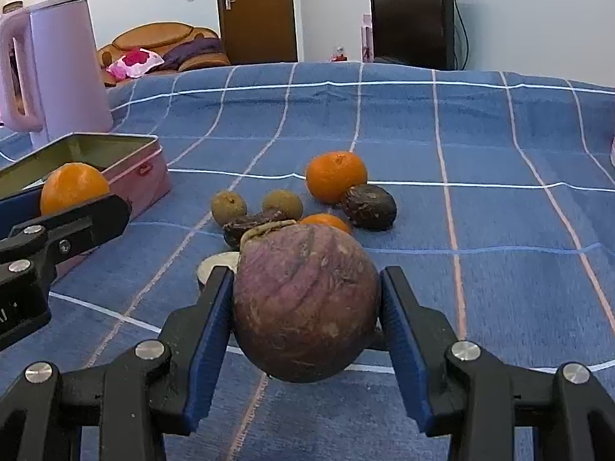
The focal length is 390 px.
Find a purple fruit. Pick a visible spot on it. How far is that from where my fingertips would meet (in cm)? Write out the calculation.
Where the fingertips would meet: pixel (306, 281), depth ≈ 12.9 cm
Purple fruit: pixel (304, 303), depth ≈ 9.3 cm
Ahead = object depth − fingertip depth = 9.3 − 12.9 = -3.6 cm
Right of the fingertips ≈ -0.1 cm
Down from the fingertips ≈ -0.4 cm
Total distance = √(ahead² + right² + down²) = √((-3.6)² + (-0.1)² + (-0.4)²) = 3.6 cm
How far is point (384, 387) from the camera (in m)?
0.146
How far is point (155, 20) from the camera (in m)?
3.857
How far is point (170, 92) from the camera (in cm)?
53.1
